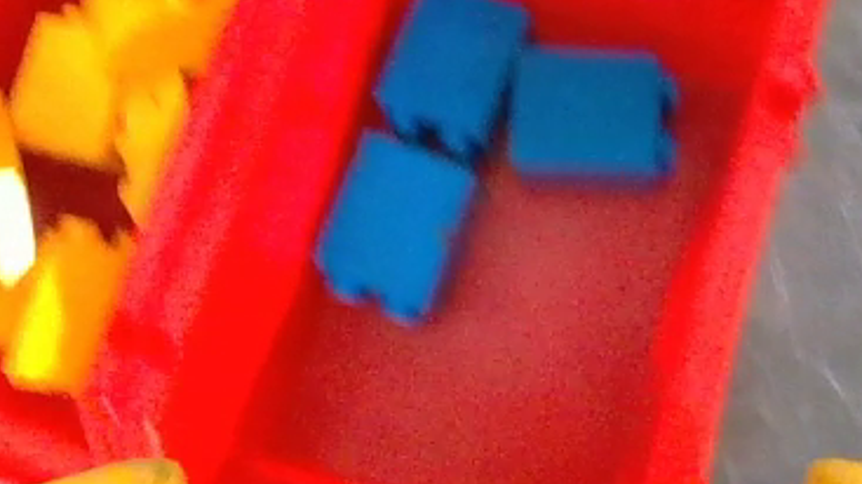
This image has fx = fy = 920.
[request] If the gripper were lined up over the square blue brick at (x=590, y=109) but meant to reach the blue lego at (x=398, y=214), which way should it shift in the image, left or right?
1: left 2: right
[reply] 1
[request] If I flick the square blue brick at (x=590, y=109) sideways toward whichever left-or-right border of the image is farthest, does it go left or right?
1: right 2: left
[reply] 2
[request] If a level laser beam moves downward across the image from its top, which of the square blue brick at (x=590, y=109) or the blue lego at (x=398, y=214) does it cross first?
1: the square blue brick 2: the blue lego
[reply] 1
